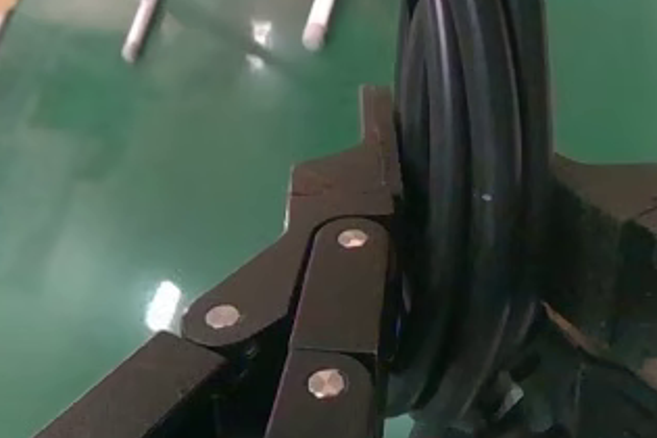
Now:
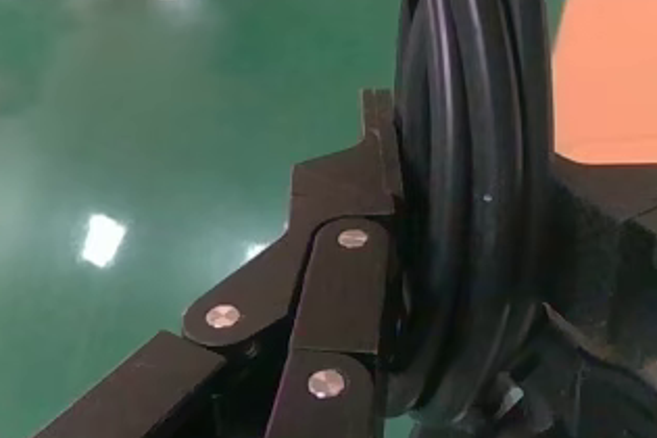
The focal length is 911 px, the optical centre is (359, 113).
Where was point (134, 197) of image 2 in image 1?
[203, 264]
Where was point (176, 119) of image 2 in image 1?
[255, 198]
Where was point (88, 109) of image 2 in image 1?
[169, 181]
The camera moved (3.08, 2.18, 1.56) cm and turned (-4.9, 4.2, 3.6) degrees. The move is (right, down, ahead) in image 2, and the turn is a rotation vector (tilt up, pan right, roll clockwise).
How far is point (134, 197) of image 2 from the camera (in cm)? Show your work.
Match in image 1: (203, 264)
Lens distortion: small
Without the rotation = (203, 264) rotated by (4.9, -4.2, -3.6) degrees = (143, 198)
Parallax in x = 143 - 134 = 9 px, too small to triangulate
Depth by eye: about 210.9 cm
